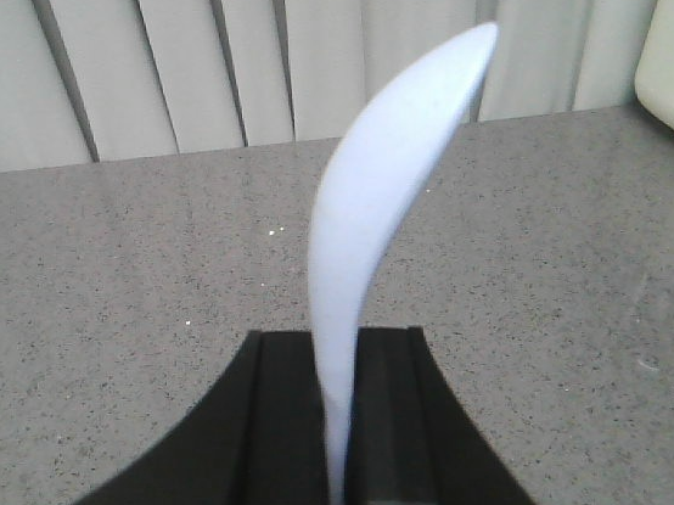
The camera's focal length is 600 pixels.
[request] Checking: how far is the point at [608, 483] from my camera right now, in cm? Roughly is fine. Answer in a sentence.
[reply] The depth of the point at [608, 483] is 38 cm.
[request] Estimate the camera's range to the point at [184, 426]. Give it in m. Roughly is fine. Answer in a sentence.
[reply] The z-distance from the camera to the point at [184, 426] is 0.08 m.
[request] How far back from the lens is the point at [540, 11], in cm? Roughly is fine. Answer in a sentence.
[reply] The z-distance from the camera to the point at [540, 11] is 68 cm.
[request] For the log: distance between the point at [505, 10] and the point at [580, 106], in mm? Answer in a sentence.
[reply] As the crow flies, the point at [505, 10] to the point at [580, 106] is 177 mm.
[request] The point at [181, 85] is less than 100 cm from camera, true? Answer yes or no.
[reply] yes
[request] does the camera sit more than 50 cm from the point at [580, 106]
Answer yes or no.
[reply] yes
